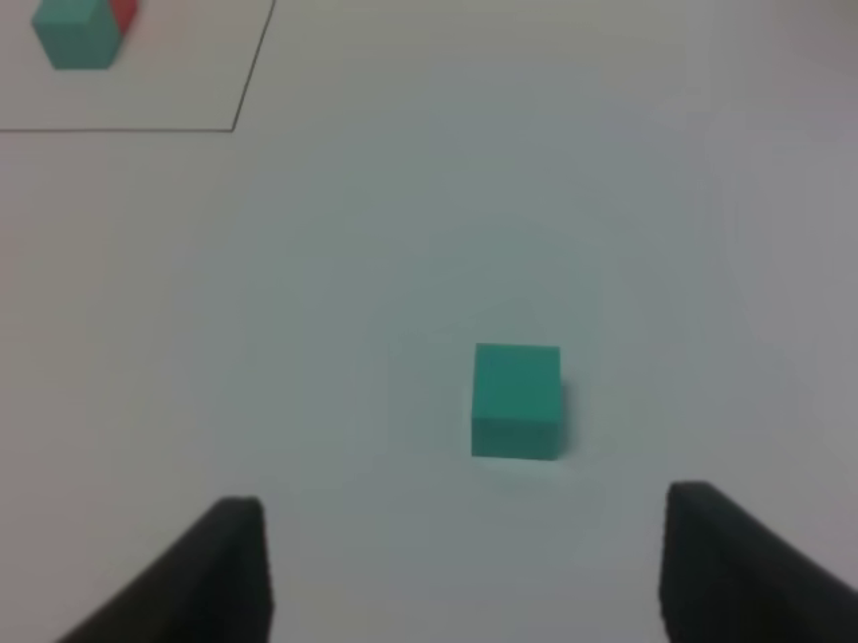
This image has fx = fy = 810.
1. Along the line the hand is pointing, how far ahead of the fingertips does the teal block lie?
The teal block is 22.7 centimetres ahead.
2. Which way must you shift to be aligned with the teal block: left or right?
Hmm, right.
